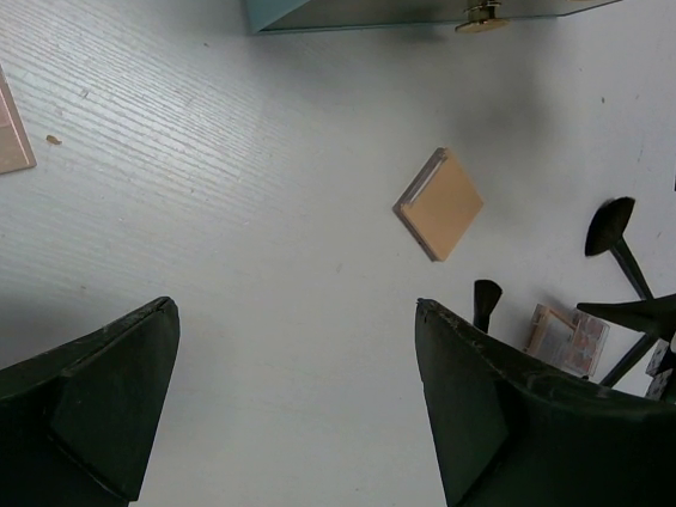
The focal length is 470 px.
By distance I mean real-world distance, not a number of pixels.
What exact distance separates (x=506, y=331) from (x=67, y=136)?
0.42 meters

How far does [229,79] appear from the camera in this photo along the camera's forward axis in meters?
0.28

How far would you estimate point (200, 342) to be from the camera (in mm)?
296

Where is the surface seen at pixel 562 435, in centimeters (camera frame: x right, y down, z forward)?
(2.9, 2.4, 6.2)

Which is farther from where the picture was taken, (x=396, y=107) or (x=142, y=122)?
(x=396, y=107)

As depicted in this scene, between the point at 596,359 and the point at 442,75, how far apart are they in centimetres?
40.5

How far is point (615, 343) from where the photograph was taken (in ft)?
2.03

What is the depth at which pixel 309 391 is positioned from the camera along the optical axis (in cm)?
35.1

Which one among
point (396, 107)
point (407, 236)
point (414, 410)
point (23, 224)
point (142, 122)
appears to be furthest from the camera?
point (414, 410)

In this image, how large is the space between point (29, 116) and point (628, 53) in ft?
1.93

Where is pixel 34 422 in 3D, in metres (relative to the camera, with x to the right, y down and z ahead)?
(-0.048, 0.027, 0.071)

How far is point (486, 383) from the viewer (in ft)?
0.29

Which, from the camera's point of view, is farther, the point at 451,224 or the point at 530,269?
the point at 530,269

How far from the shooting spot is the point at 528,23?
16.98 inches

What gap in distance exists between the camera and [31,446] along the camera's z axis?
71 millimetres

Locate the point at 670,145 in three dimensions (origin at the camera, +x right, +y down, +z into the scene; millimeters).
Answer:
(428, -139, 624)

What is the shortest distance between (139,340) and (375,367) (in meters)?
0.29

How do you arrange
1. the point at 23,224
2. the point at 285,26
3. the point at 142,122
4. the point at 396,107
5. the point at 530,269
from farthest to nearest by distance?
1. the point at 530,269
2. the point at 396,107
3. the point at 285,26
4. the point at 142,122
5. the point at 23,224

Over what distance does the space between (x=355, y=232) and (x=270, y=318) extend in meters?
0.09

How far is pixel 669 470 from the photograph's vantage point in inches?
1.91

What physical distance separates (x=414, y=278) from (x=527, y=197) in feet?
0.52

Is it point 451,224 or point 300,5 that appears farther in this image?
point 451,224

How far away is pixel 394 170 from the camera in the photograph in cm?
36.7
